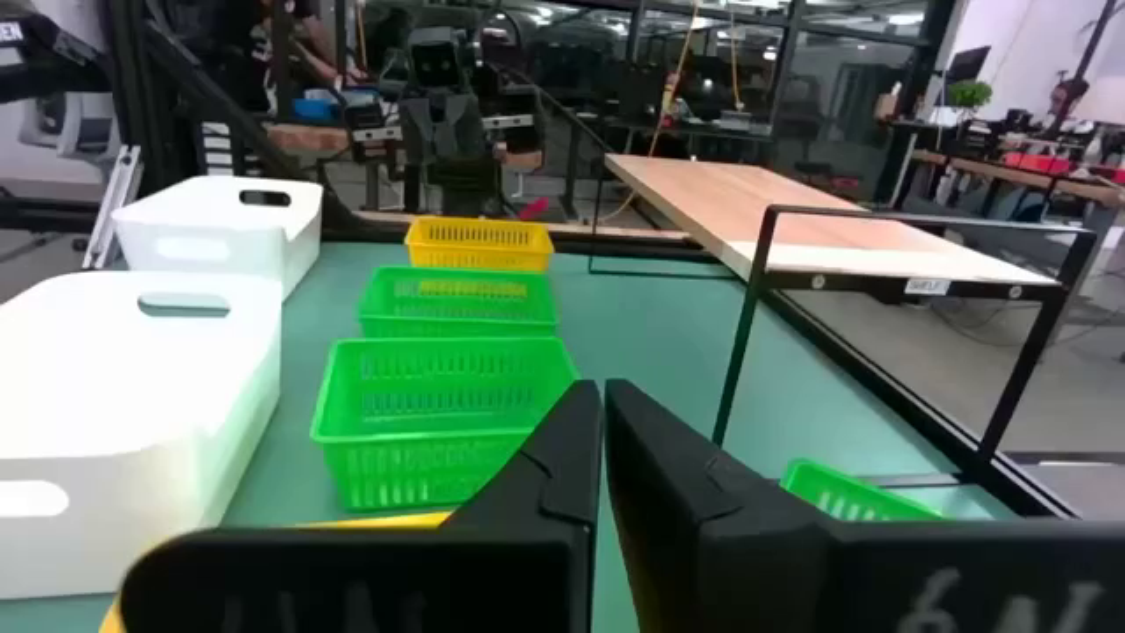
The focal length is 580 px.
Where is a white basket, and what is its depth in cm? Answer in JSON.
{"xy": [188, 229], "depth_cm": 47.9}
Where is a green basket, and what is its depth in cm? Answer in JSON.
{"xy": [435, 403], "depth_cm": 40.2}
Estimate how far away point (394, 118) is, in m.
0.55
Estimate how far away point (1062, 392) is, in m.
2.17
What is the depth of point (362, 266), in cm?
64.5
